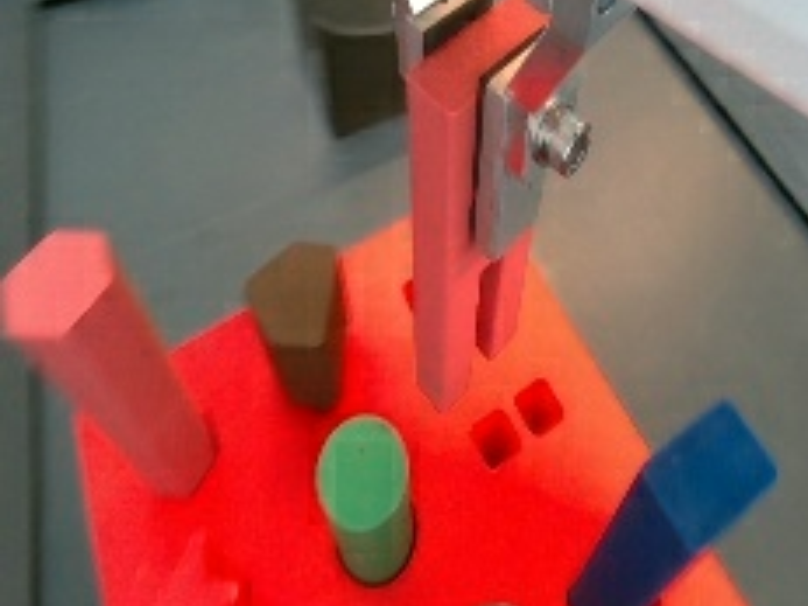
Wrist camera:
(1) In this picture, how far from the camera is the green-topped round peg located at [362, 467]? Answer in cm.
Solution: 20 centimetres, roughly.
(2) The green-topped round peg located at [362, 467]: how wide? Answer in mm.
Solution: Looks like 30 millimetres.
